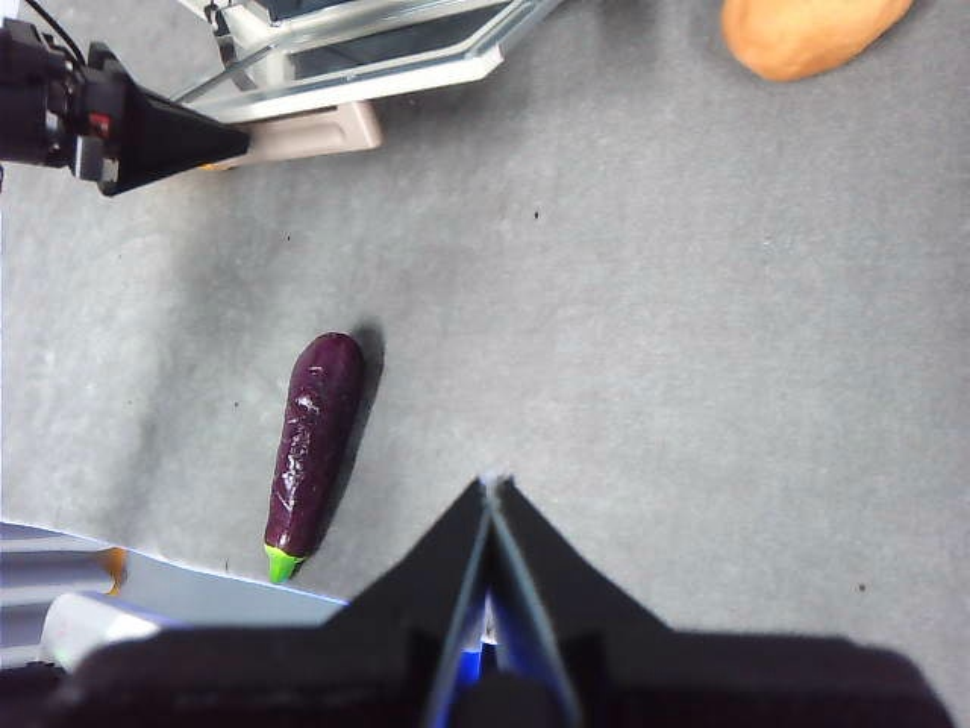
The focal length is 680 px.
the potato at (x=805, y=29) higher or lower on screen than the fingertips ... Higher.
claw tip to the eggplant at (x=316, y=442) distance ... 0.327m.
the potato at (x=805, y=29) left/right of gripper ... Right.
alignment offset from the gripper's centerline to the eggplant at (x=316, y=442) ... Left by 0.115m, down by 0.134m.
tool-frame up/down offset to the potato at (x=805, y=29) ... Up by 0.102m.
